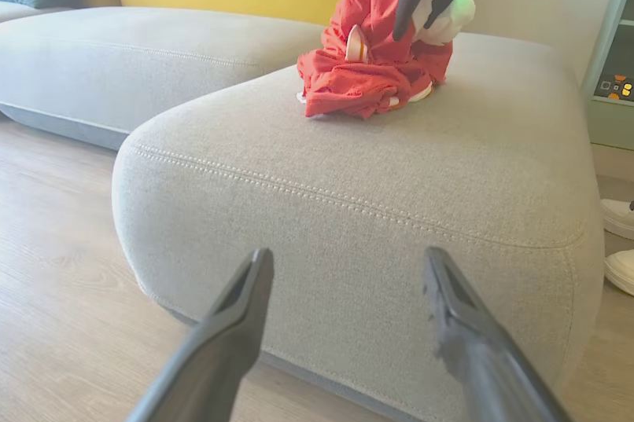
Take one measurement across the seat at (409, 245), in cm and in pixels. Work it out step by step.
Actual size ≈ 55.2 cm
Edge pixels: (149, 296), (598, 209)
Apparent size = √((598 − 149)² + (296 − 209)²) = 457 px
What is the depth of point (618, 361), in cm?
62.2
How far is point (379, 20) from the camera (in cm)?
42.2
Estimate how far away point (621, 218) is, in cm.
90.8
